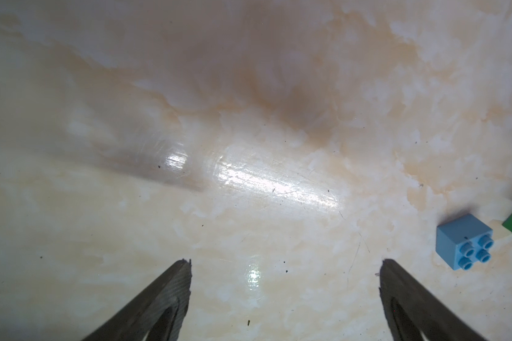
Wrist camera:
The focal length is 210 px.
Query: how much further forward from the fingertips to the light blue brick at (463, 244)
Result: 2.1 in
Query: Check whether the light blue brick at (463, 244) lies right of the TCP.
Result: yes
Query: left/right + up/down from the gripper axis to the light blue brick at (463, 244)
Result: 5.6 in to the right, 1.6 in down
